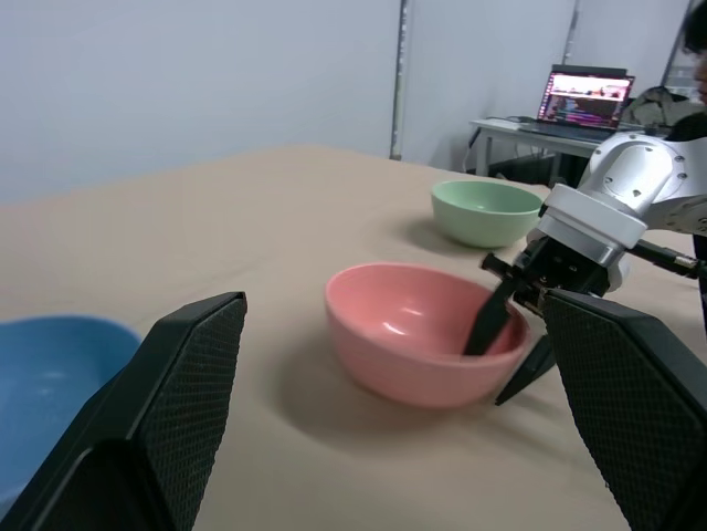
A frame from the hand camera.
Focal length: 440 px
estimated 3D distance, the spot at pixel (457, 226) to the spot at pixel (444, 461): 30.7 cm
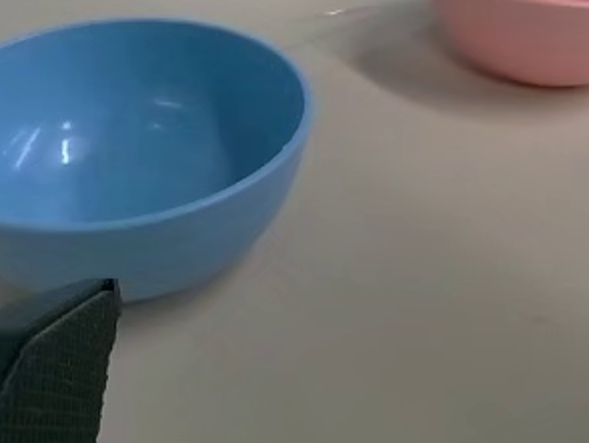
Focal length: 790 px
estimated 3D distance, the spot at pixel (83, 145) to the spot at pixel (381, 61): 15.3 cm
